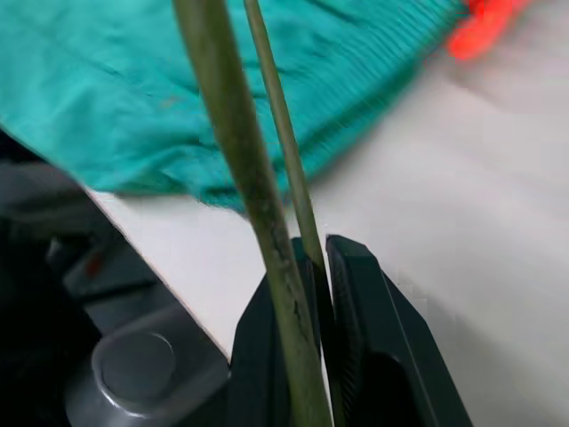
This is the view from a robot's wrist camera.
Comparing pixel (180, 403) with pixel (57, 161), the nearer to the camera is pixel (57, 161).
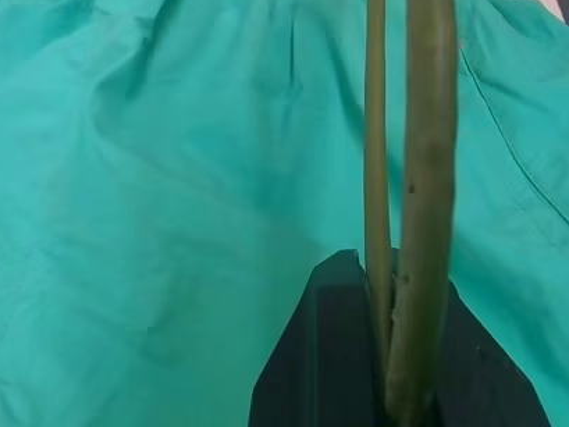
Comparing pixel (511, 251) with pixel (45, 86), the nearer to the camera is pixel (511, 251).
